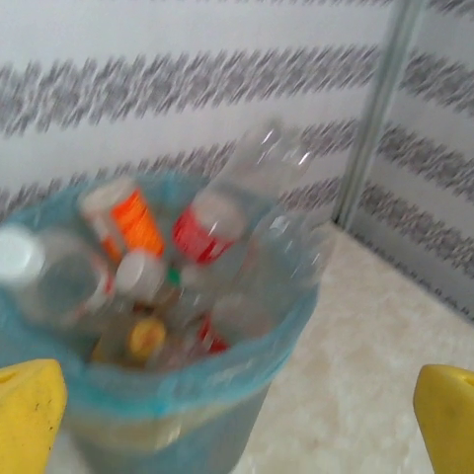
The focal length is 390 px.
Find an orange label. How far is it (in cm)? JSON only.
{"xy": [131, 216], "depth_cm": 36.9}
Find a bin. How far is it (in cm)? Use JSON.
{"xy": [185, 420], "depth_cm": 24.5}
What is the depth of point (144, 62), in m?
0.464
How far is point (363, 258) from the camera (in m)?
0.804
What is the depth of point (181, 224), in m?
0.402
